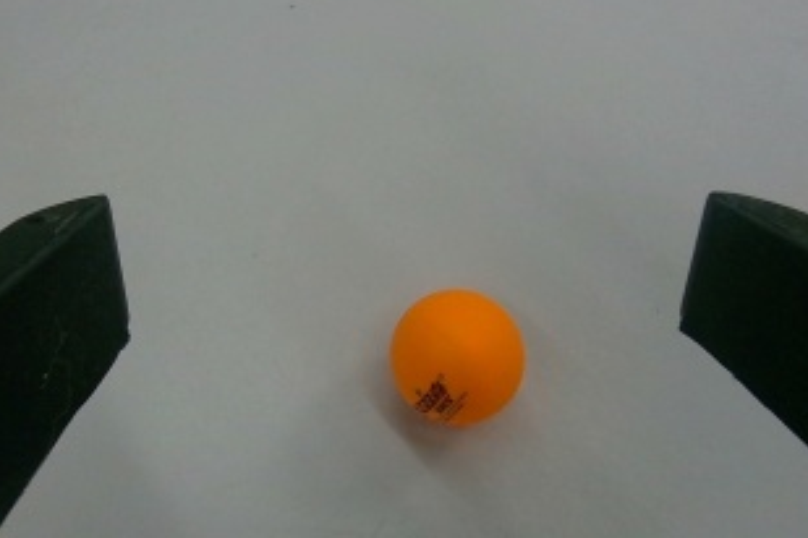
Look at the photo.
the orange ball, width
Answer: The real width of the orange ball is roughly 3.8 cm.
